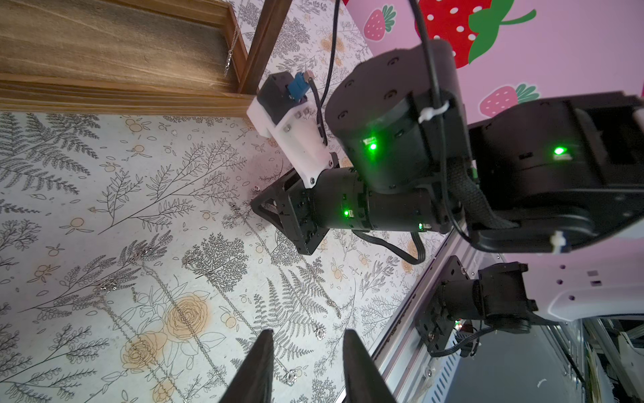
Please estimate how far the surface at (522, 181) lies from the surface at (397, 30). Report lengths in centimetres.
61.2 cm

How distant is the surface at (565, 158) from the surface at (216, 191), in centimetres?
28.8 cm

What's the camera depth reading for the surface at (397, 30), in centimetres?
57.0 cm

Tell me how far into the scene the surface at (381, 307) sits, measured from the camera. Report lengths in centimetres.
34.2 cm

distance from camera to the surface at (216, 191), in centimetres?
26.7 cm

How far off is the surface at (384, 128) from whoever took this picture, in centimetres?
11.5 cm

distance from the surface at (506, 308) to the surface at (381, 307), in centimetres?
16.6 cm

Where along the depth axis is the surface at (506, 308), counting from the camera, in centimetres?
30.9 cm

